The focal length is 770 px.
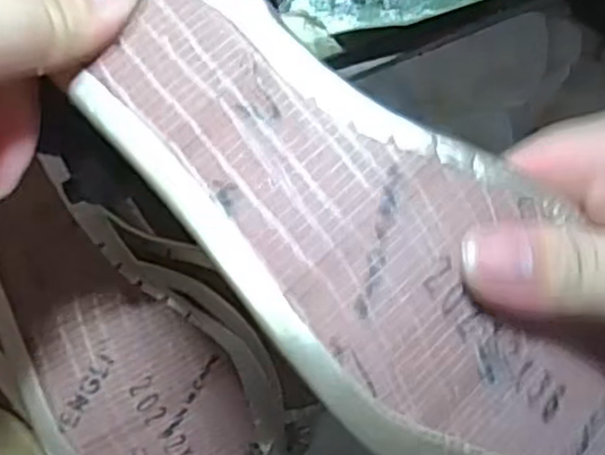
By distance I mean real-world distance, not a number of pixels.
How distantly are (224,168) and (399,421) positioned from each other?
7.3cm

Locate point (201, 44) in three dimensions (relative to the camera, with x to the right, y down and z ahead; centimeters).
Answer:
(-2.5, -4.5, 19.1)

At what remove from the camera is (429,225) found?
0.185m

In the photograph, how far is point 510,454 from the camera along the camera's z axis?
0.198 m

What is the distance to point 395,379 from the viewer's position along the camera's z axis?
0.603ft

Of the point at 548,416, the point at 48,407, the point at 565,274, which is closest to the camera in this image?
the point at 565,274

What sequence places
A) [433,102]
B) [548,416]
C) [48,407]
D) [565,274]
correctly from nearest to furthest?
[565,274] < [548,416] < [48,407] < [433,102]

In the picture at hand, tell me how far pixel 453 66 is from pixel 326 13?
0.586ft

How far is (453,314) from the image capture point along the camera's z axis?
0.608 ft

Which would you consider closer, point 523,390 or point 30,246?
point 523,390

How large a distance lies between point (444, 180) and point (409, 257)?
0.021m

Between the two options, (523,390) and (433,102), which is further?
(433,102)

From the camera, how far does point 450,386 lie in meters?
0.188

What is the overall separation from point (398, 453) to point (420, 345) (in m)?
0.027

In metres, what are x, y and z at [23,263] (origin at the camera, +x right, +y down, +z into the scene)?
(-0.105, 0.013, 0.309)

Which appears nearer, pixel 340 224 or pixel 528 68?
pixel 340 224

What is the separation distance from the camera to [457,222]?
0.186m

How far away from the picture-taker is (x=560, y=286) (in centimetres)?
17.9

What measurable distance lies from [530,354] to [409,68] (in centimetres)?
20.1

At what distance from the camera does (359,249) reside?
18.3cm

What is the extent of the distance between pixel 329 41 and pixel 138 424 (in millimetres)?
176

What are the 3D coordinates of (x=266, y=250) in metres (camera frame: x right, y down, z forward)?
(-0.008, 0.005, 0.185)

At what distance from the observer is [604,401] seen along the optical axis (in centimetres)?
20.9
